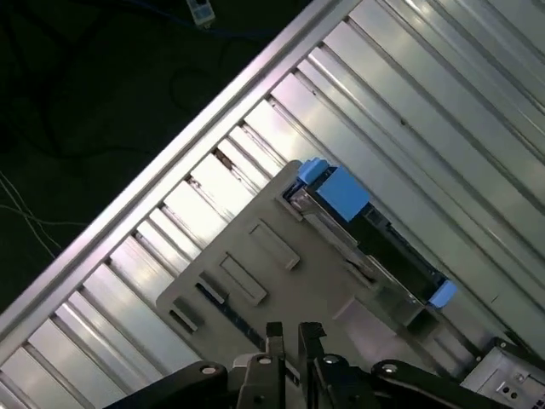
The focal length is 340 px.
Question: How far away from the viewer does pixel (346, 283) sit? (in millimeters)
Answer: About 339 millimeters

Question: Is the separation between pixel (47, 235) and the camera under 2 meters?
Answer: Yes

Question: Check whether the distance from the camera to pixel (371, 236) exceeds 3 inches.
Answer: Yes

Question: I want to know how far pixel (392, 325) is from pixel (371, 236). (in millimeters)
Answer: About 187 millimeters

